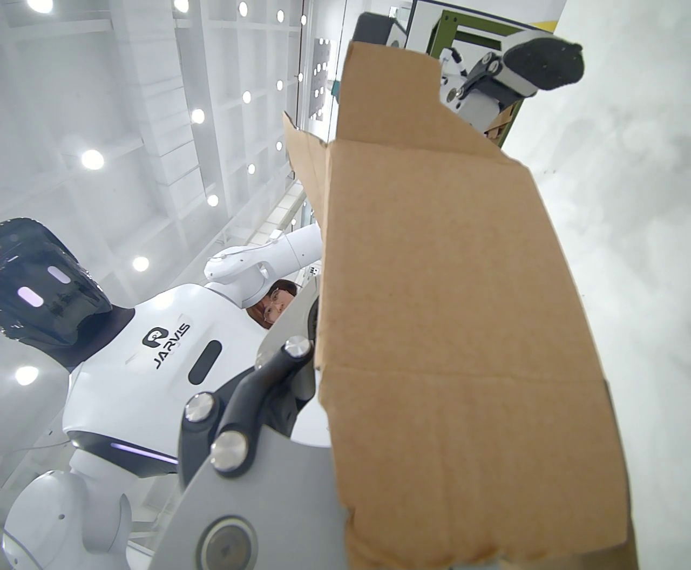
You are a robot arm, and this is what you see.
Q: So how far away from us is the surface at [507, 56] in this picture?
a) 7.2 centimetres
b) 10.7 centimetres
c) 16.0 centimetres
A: c
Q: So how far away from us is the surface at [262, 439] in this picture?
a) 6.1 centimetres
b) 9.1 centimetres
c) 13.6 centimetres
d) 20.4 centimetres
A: a
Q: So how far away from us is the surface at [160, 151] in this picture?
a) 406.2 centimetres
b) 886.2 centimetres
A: a
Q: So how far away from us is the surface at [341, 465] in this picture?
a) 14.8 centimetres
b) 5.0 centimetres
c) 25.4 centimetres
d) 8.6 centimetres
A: b
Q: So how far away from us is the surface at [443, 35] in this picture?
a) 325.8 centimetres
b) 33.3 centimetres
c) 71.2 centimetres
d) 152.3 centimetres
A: c
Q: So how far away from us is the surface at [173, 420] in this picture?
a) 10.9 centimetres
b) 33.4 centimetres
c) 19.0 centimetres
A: b
